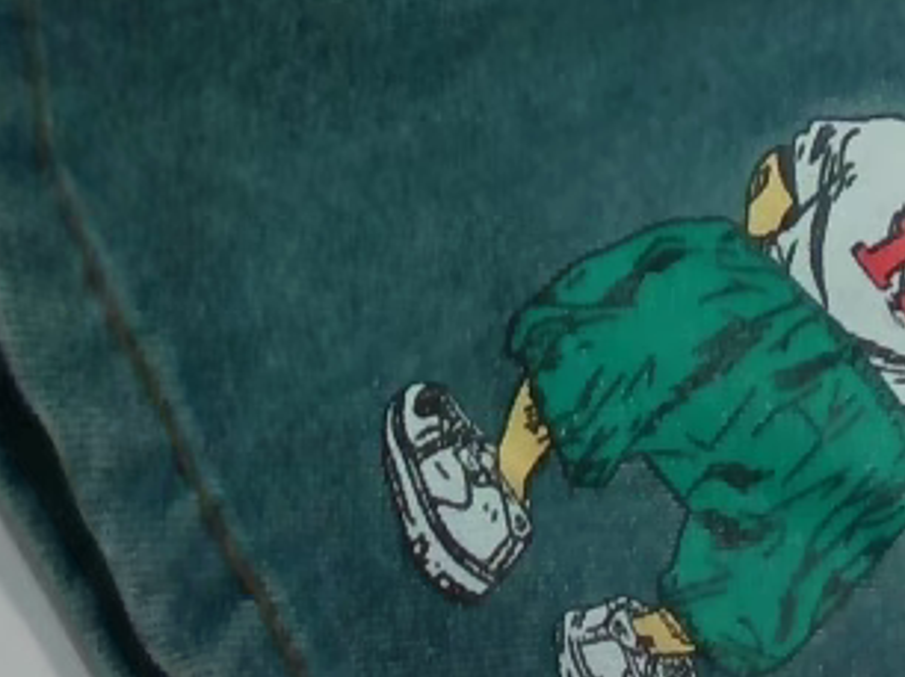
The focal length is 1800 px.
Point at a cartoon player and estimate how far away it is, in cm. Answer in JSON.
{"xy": [832, 353], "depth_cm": 25.3}
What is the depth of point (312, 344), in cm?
20.3
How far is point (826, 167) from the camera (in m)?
0.273
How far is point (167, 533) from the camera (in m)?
0.184
